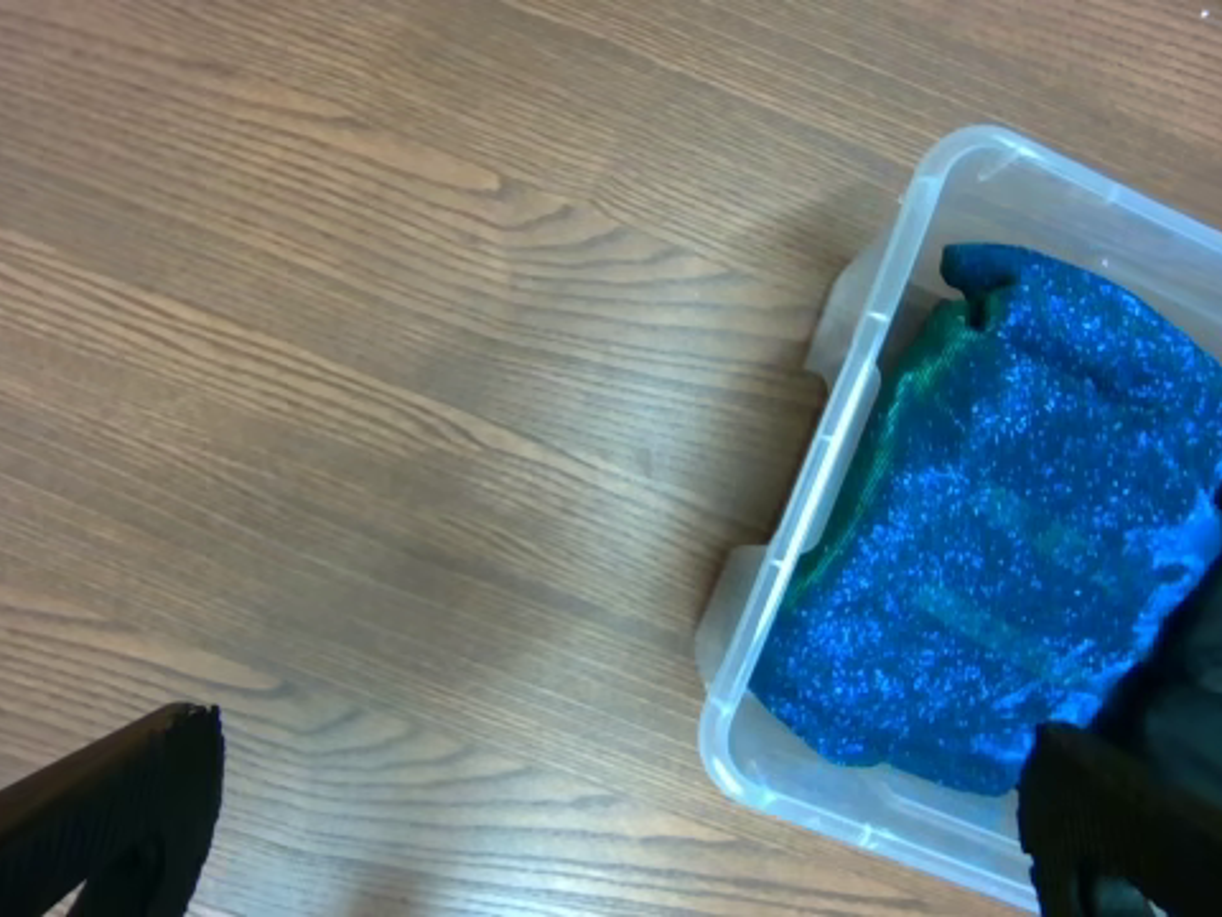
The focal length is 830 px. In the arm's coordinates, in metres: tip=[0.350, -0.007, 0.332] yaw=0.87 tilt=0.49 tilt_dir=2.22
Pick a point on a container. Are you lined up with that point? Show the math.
Container: pixel (734, 742)
Going straight down, the gripper lands at: (542, 539)
Gap right in the picture ≈ 0.071 m
Gap up in the picture ≈ -0.068 m
Picture right, in the arm's axes = (cos(yaw), sin(yaw)) = (cos(0.87), sin(0.87)) = (0.645, 0.764)
Picture up, in the arm's axes = (-sin(yaw), cos(yaw)) = (-0.764, 0.645)
Move = gap right * picture right + gap up * picture up = 0.071 * (0.645, 0.764) + (-0.068) * (-0.764, 0.645) = (0.098, 0.010) m
Goal = tip + move = (0.350, -0.007) + (0.098, 0.010) = (0.448, 0.003) m
Distance to move = sqrt(0.098^2 + 0.010^2) = 0.099 m
Lined up (within 0.02 m)? 0.099 >= 0.02, so no
